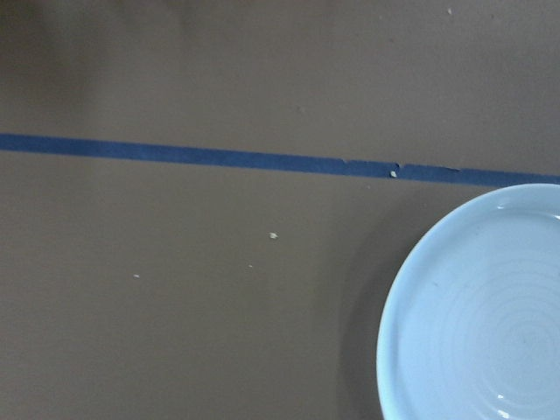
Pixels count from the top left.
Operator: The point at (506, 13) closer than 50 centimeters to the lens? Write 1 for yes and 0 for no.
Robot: 1
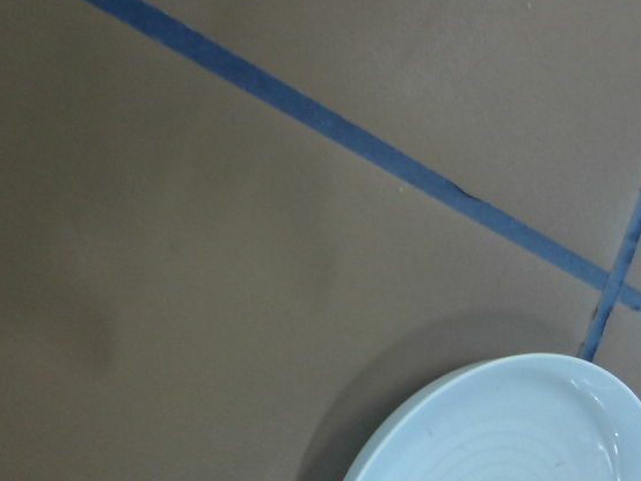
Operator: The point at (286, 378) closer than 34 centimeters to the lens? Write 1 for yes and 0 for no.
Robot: 1
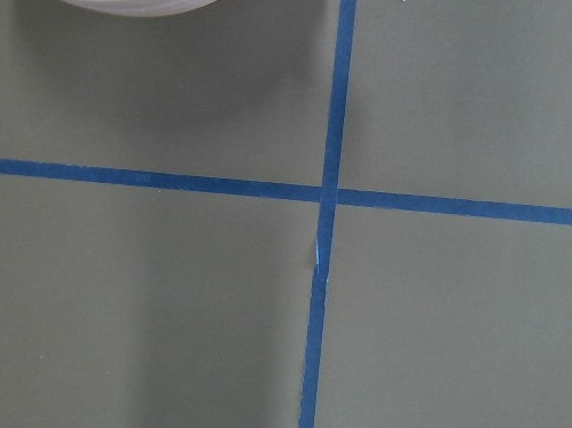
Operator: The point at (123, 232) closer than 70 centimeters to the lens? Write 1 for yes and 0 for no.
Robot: 1
